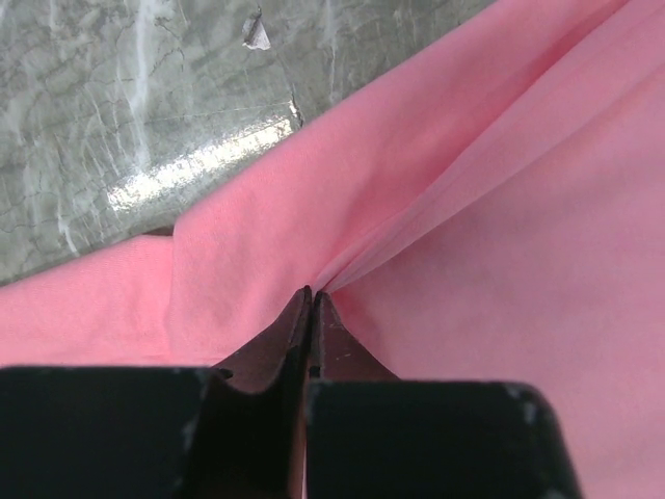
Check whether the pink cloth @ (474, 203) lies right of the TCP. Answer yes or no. Yes.
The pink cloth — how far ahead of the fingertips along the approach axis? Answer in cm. 3.5 centimetres.
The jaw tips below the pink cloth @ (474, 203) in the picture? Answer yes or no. Yes.
